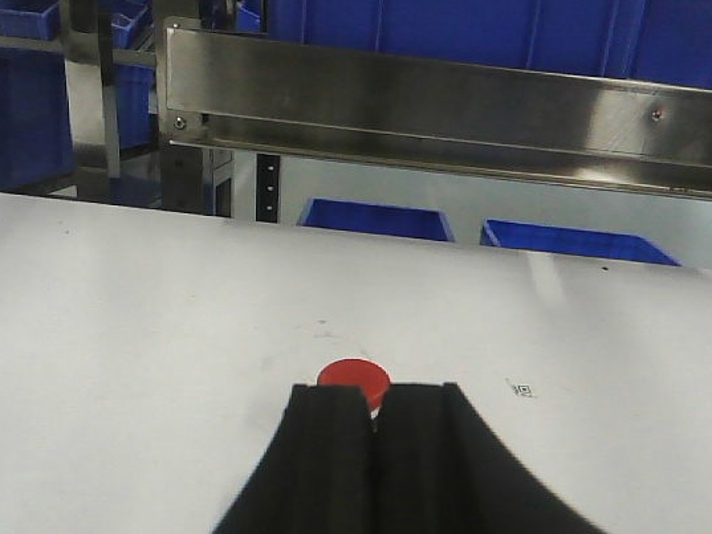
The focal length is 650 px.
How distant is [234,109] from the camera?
59.4cm

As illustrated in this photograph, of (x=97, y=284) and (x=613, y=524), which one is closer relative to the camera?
(x=613, y=524)

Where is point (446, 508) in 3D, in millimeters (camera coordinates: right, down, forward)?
(11, 30, 83)

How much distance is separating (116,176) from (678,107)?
597 mm

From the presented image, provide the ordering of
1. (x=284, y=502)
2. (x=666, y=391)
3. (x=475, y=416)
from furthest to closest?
(x=666, y=391), (x=475, y=416), (x=284, y=502)

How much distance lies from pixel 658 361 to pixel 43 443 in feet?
1.436

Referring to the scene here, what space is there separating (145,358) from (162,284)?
0.090 meters

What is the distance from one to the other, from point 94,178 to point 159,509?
1.631 feet

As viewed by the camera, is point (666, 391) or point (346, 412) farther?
point (666, 391)

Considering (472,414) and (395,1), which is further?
(395,1)

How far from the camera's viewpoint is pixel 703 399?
0.476 meters

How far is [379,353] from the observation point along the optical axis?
485mm

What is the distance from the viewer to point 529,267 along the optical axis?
613 mm

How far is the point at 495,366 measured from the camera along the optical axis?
1.593ft

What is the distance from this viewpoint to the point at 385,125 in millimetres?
588

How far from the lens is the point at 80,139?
72.7 cm

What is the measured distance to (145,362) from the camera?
449 millimetres

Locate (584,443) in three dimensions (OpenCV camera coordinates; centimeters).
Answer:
(14.8, 11.5, 42.4)

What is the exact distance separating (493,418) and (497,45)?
32.4 cm

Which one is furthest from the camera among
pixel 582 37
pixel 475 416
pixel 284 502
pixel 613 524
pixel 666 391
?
pixel 582 37

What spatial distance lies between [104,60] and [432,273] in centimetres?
41.3

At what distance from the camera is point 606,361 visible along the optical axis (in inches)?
19.96

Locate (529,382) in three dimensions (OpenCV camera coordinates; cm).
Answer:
(12.6, 8.4, 47.3)
